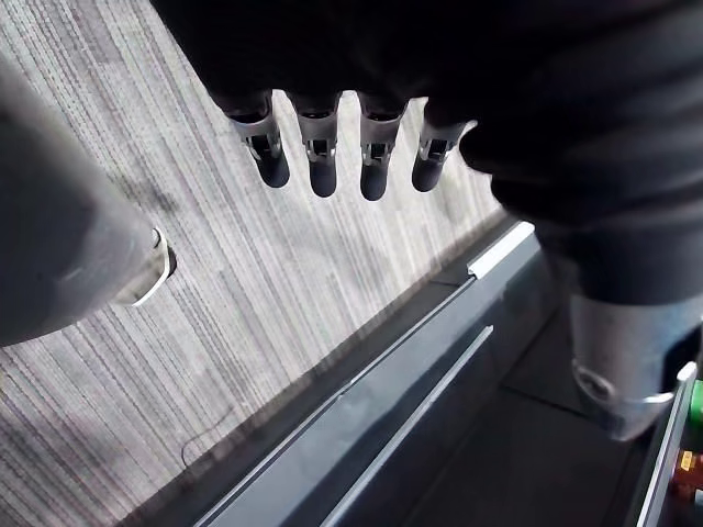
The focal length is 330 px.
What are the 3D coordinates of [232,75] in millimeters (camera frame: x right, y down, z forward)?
(-31, -47, 80)

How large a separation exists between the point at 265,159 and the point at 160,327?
44.6 cm

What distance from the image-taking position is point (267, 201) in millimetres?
584

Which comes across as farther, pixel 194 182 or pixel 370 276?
pixel 370 276

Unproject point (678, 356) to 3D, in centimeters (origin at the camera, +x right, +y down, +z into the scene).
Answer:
(7.6, 2.0, 8.1)

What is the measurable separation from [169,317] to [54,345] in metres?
0.130

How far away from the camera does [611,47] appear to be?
4.6 centimetres

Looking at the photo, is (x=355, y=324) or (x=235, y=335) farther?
(x=355, y=324)

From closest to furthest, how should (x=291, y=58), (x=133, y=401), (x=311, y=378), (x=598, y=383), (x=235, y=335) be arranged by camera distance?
(x=291, y=58)
(x=598, y=383)
(x=133, y=401)
(x=235, y=335)
(x=311, y=378)

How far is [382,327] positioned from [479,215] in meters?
0.491

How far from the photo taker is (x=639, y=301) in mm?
73

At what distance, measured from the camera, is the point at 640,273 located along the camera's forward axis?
0.068 metres

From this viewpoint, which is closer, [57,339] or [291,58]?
[291,58]

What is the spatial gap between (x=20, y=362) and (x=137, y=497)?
0.242 m

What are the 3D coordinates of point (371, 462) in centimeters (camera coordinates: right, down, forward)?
(1.8, 32.4, 57.5)

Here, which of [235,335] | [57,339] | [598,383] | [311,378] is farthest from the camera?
[311,378]

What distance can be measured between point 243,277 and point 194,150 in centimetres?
20.6

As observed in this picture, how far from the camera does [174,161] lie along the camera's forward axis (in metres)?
0.490

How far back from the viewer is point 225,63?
0.076 m

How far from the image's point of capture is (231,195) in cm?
54.5

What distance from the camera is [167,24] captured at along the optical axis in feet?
0.234

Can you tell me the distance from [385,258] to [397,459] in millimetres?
404

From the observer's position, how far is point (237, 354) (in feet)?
1.834
